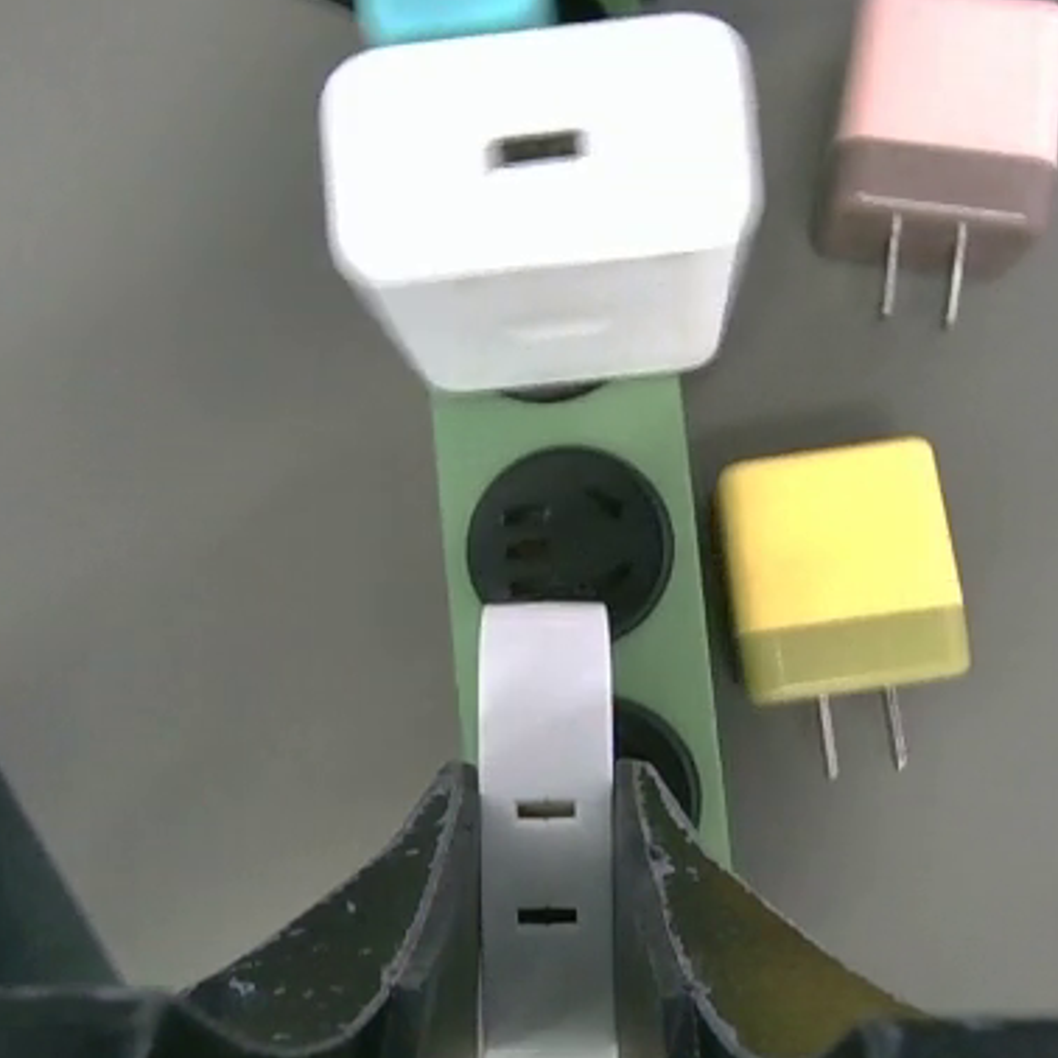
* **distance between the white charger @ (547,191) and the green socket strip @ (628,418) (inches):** 2.2
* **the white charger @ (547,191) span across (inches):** 2.2
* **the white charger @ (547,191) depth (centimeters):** 14.3
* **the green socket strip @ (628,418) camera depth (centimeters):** 19.5
